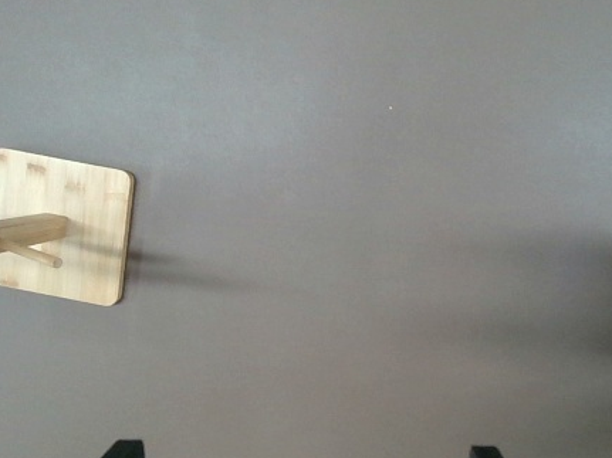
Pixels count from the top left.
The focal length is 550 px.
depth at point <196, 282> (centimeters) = 64.9
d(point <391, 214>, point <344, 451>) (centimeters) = 29.5
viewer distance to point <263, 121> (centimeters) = 62.2
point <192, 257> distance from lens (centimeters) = 64.6
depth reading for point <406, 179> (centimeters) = 61.3
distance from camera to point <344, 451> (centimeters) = 65.4
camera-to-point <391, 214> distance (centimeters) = 61.9
